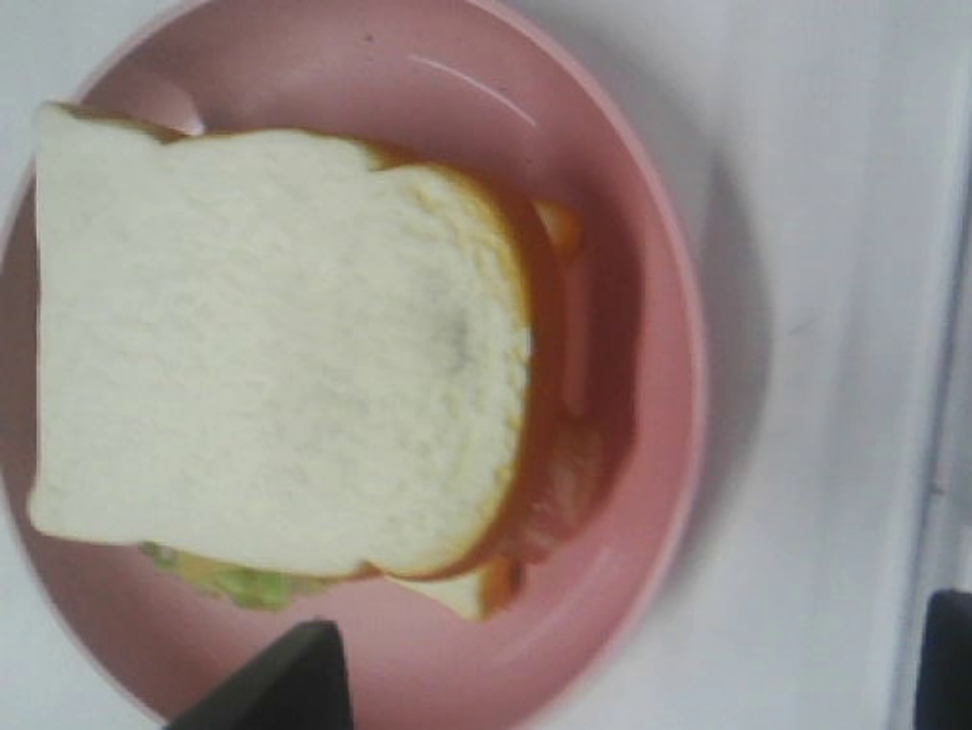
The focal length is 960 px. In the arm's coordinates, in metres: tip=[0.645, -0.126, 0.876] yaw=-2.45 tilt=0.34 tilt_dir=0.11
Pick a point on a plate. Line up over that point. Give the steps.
Plate: pixel (458, 81)
Spot straight below the gripper: (752, 458)
Gap right in the image ≈ -0.079 m
Gap up in the image ≈ 0.095 m
Image right, in the arm's axes = (cos(yaw), sin(yaw)) = (cos(-2.45), sin(-2.45)) = (-0.770, -0.638)
Image up, in the arm's axes = (-sin(yaw), cos(yaw)) = (0.638, -0.770)
Move = gap right * image right + gap up * image up = -0.079 * (-0.770, -0.638) + 0.095 * (0.638, -0.770) = (0.121, -0.023) m
Goal = tip + move = (0.645, -0.126) + (0.121, -0.023) = (0.766, -0.149) m
Length of the move = sqrt(0.121^2 + (-0.023)^2) = 0.123 m
Lined up before the move (within 0.02 m)? 0.123 >= 0.02, so no
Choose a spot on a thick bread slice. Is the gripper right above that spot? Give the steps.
Thick bread slice: pixel (300, 335)
Spot straight below the gripper: (752, 458)
Gap right in the image ≈ -0.096 m
Gap up in the image ≈ 0.033 m
Image right, in the arm's axes = (cos(yaw), sin(yaw)) = (cos(-2.45), sin(-2.45)) = (-0.770, -0.638)
Image up, in the arm's axes = (-sin(yaw), cos(yaw)) = (0.638, -0.770)
Move = gap right * image right + gap up * image up = -0.096 * (-0.770, -0.638) + 0.033 * (0.638, -0.770) = (0.095, 0.036) m
Goal = tip + move = (0.645, -0.126) + (0.095, 0.036) = (0.740, -0.090) m
Length of the move = sqrt(0.095^2 + 0.036^2) = 0.102 m
Lined up (within 0.02 m)? 0.102 >= 0.02, so no
